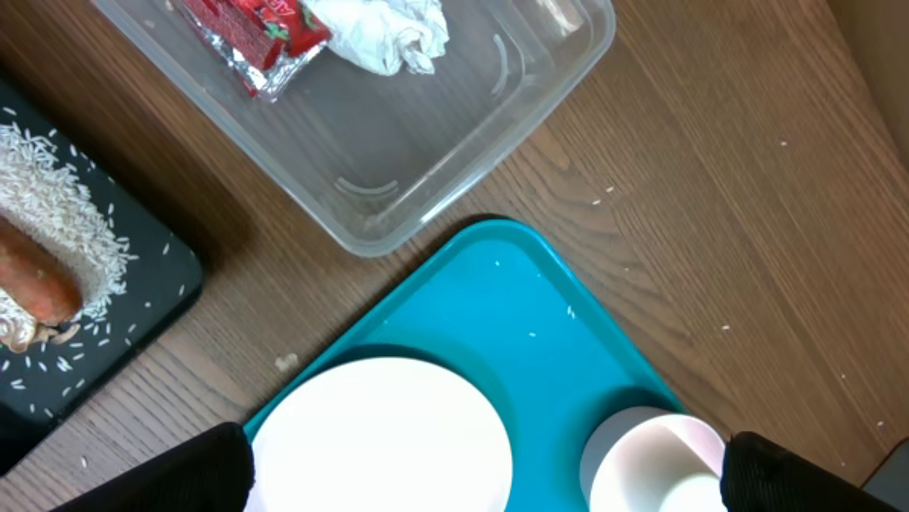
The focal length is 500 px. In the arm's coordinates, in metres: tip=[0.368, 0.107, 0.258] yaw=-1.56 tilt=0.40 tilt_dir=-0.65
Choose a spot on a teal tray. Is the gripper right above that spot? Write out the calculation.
Teal tray: pixel (492, 313)
Going straight down, the gripper lands at: (392, 272)
Gap right in the picture ≈ 0.073 m
Gap up in the picture ≈ -0.032 m
Picture right, in the arm's axes = (cos(yaw), sin(yaw)) = (cos(-1.56), sin(-1.56)) = (0.011, -1.000)
Picture up, in the arm's axes = (-sin(yaw), cos(yaw)) = (1.000, 0.011)
Move = gap right · picture right + gap up · picture up = 0.073 · (0.011, -1.000) + (-0.032) · (1.000, 0.011) = (-0.031, -0.073) m
New position = tip + move = (0.368, 0.107) + (-0.031, -0.073) = (0.337, 0.034) m
Distance to move = √((-0.031)² + (-0.073)²) = 0.079 m
Lined up (within 0.02 m)? 0.079 ≥ 0.02, so no
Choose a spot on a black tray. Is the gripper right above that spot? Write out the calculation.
Black tray: pixel (163, 275)
Going straight down, the gripper lands at: (392, 272)
Gap right in the picture ≈ -0.142 m
Gap up in the picture ≈ 0.003 m
Picture right, in the arm's axes = (cos(yaw), sin(yaw)) = (cos(-1.56), sin(-1.56)) = (0.011, -1.000)
Picture up, in the arm's axes = (-sin(yaw), cos(yaw)) = (1.000, 0.011)
Move = gap right · picture right + gap up · picture up = -0.142 · (0.011, -1.000) + 0.003 · (1.000, 0.011) = (0.001, 0.142) m
New position = tip + move = (0.368, 0.107) + (0.001, 0.142) = (0.369, 0.249) m
Distance to move = √(0.001² + 0.142²) = 0.142 m
Lined up (within 0.02 m)? 0.142 ≥ 0.02, so no
